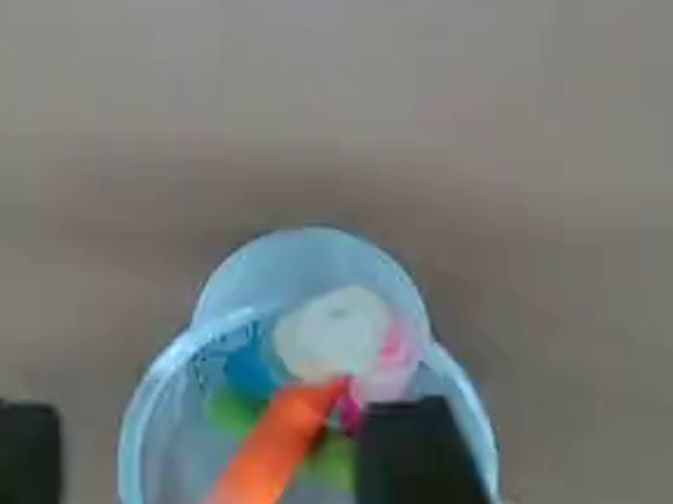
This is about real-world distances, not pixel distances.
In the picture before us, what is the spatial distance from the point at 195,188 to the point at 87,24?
0.213ft

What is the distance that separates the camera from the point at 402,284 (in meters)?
0.30

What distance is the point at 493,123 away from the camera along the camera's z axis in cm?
29.8

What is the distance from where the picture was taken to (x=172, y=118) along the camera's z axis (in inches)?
11.62

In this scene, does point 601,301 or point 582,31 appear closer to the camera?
point 582,31

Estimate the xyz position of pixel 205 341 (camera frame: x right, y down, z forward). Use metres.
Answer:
(-0.031, 0.020, 0.215)

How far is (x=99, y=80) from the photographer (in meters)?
0.29

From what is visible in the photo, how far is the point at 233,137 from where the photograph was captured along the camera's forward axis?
29.7cm

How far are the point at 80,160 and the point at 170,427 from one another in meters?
0.11

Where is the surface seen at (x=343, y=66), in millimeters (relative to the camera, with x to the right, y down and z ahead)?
(2, -61, 293)

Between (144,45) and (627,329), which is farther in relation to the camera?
(627,329)

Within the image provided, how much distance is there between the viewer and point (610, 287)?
0.31 metres

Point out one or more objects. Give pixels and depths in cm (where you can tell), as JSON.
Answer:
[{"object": "clear cup", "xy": [301, 451]}, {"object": "orange pen", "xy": [247, 493], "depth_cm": 22.8}]

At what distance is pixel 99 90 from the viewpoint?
29.3 cm

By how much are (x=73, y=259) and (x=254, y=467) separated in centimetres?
11.3

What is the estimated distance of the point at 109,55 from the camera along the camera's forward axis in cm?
29.0

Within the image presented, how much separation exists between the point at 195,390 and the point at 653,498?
0.17 metres

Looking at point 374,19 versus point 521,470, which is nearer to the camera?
point 374,19
